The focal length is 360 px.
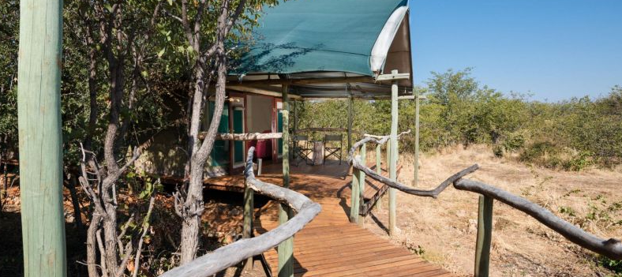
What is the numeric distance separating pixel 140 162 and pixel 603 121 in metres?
16.9

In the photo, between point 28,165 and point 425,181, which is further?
point 425,181

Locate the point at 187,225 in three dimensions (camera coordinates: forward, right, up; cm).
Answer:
(347, -122, -86)

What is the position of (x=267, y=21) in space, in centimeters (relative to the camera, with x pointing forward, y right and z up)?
(843, -103, 276)

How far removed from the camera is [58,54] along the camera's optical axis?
1.30m

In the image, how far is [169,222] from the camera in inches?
202

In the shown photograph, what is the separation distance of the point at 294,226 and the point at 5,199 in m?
7.91

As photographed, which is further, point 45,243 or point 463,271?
point 463,271

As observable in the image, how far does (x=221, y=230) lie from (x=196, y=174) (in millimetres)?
2897

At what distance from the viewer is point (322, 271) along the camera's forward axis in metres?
3.60

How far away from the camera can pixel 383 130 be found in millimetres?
16470

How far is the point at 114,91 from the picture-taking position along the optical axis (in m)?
3.28

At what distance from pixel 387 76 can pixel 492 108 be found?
1420 cm

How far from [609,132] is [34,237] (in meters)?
17.8

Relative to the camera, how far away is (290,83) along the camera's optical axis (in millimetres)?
5692

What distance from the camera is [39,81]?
4.07 ft

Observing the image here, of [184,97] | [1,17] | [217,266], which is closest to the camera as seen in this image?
[217,266]

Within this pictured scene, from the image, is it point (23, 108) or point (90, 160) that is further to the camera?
point (90, 160)

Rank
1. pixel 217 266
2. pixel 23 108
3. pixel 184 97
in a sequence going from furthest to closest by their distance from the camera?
pixel 184 97 → pixel 217 266 → pixel 23 108

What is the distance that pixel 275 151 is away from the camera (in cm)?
1076

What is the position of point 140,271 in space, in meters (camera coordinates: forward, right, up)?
(3.84, -1.88, -1.46)

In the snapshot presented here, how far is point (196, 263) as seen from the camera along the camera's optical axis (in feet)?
5.11

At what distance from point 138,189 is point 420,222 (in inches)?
211
